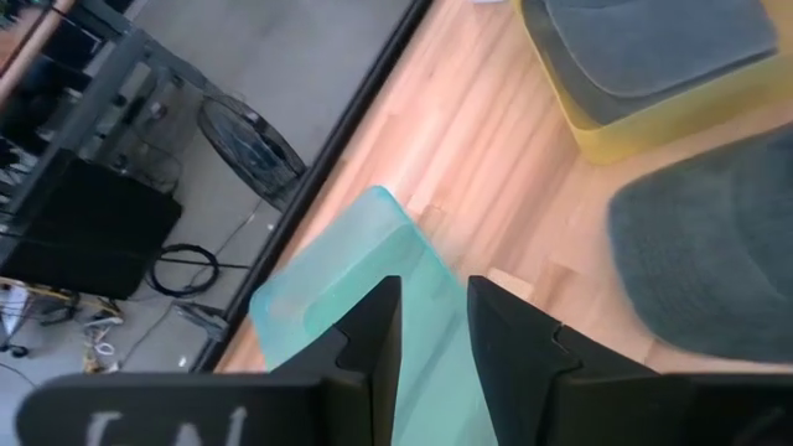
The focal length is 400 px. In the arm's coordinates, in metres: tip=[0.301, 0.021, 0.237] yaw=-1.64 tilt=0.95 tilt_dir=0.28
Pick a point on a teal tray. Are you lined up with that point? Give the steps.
Teal tray: pixel (335, 285)
Where the gripper would land, going straight down: (556, 395)
Error right in the picture ≈ -0.212 m
Error up in the picture ≈ 0.126 m
Picture right, in the arm's axes = (cos(yaw), sin(yaw)) = (cos(-1.64), sin(-1.64)) = (-0.069, -0.998)
Picture up, in the arm's axes = (-sin(yaw), cos(yaw)) = (0.998, -0.069)
Move = error right × picture right + error up × picture up = -0.212 × (-0.069, -0.998) + 0.126 × (0.998, -0.069) = (0.140, 0.203) m
Goal = tip + move = (0.301, 0.021) + (0.140, 0.203) = (0.441, 0.224) m
Length of the move = √(0.140² + 0.203²) = 0.247 m
Lined up (within 0.02 m)? 0.247 ≥ 0.02, so no
